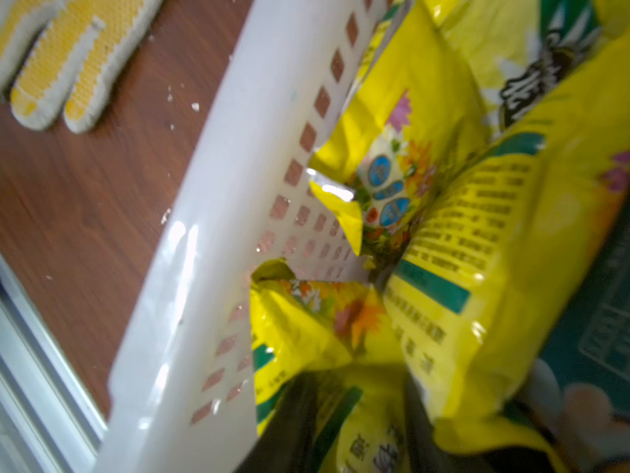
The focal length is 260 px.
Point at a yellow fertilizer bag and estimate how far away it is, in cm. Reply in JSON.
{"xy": [412, 115], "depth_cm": 8.7}
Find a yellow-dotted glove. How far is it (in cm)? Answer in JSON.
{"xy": [91, 35], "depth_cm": 17.3}
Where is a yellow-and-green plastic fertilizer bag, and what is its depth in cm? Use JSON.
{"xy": [296, 343], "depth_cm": 6.7}
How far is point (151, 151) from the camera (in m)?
0.179
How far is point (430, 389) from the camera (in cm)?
6.1
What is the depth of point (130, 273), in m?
0.179
